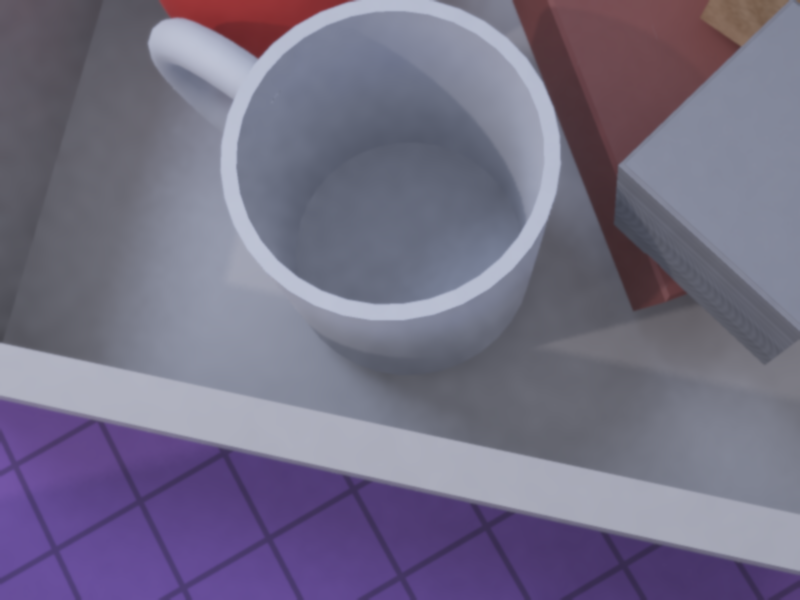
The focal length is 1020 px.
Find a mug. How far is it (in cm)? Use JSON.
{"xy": [381, 171], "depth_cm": 27.3}
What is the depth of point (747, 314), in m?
0.199
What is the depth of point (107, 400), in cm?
19.5
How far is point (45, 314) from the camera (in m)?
0.274
